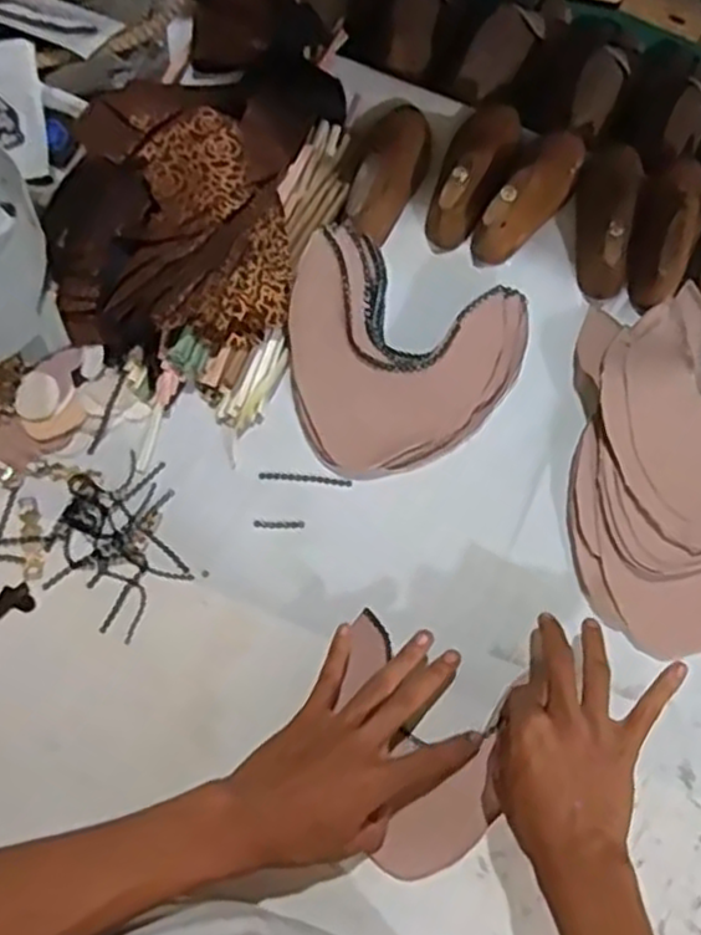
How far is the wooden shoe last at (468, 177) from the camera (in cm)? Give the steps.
Edges: (507, 105), (434, 250)
Actual span ~ 13.4 cm
Apparent span = sqrt((507 - 434)**2 + (250 - 105)**2) = 162 px
Focal length ~ 830 px
Depth = focal length * actual span / apparent span = 830 * 13.4 / 162 = 68.7 cm
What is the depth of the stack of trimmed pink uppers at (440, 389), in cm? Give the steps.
Edges: (348, 224), (348, 479)
Actual span ~ 19.5 cm
Apparent span = 479 - 224 = 255 px
Depth = focal length * actual span / apparent span = 830 * 19.5 / 255 = 63.5 cm
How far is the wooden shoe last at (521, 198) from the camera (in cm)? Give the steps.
Edges: (577, 134), (481, 265)
Actual span ~ 13.3 cm
Apparent span = sqrt((577 - 481)**2 + (265 - 134)**2) = 162 px
Depth = focal length * actual span / apparent span = 830 * 13.3 / 162 = 68.1 cm
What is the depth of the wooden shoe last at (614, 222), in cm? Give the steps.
Edges: (618, 143), (589, 299)
Actual span ~ 12.9 cm
Apparent span = sqrt((618 - 589)**2 + (299 - 143)**2) = 159 px
Depth = focal length * actual span / apparent span = 830 * 12.9 / 159 = 67.3 cm
